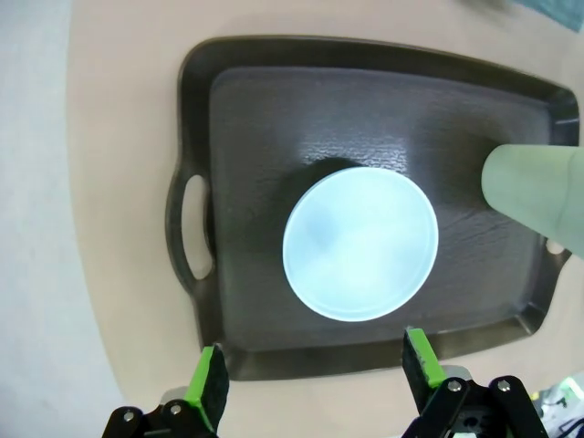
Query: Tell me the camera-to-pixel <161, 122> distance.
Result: 0.235 m
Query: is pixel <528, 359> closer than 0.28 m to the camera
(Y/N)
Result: N
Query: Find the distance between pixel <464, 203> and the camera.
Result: 0.296 m
